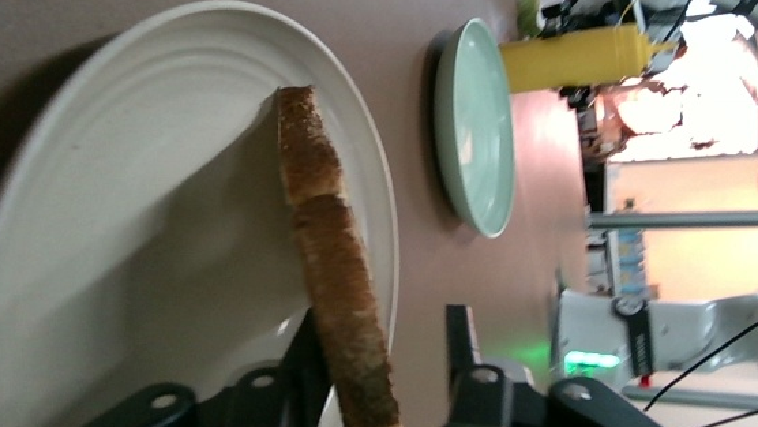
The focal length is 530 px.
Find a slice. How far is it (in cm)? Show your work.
Location: (325, 224)
Endpoints: (306, 280), (367, 266)
Apparent size = √((367 − 306)² + (280 − 266)²) = 63 px
True size ≈ 1.5 cm
Depth = focal length × true size / apparent size = 530 × 1.5 / 63 = 12.6 cm
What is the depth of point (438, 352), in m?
0.403
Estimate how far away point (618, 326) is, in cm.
85.3
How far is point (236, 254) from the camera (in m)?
0.200
